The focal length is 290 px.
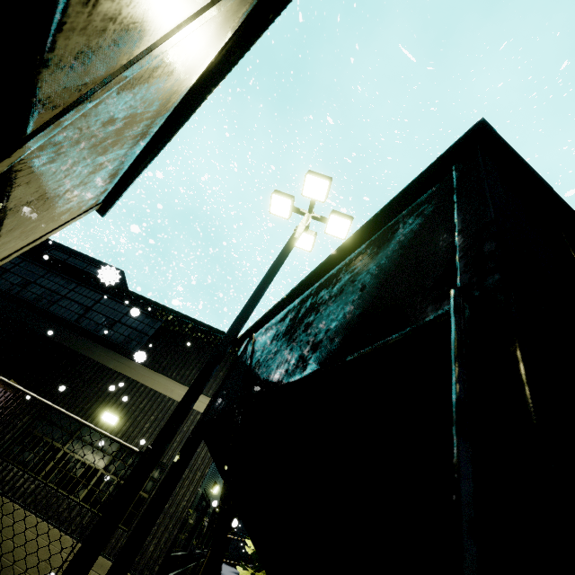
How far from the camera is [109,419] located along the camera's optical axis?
8.01 m

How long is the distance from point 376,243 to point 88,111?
1566 mm

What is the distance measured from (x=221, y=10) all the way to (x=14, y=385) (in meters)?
4.73

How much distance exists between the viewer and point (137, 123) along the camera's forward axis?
167cm

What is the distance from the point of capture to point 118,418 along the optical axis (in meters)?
8.06

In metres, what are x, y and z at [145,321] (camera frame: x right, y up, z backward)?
(-5.24, -1.24, -10.59)

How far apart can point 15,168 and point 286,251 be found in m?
5.95

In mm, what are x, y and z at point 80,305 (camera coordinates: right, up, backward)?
(-7636, -679, -10602)

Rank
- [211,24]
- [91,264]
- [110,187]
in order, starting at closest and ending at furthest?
[211,24] < [110,187] < [91,264]

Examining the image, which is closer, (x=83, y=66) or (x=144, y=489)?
(x=83, y=66)

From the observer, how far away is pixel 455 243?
1.02 meters

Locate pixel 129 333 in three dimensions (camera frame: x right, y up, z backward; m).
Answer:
(-5.57, -1.64, -10.16)

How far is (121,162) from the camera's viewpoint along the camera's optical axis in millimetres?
2119

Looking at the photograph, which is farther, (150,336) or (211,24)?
(150,336)

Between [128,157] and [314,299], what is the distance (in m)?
1.75

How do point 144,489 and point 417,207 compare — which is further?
point 144,489

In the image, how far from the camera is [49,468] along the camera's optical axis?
7355mm

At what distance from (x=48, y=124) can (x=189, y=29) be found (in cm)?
64

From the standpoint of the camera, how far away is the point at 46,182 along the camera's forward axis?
152 centimetres

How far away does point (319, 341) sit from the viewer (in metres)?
1.55

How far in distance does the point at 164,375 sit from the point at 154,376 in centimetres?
33

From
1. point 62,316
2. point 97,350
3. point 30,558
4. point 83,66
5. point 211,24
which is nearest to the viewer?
point 83,66

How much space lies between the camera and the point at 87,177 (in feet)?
6.22
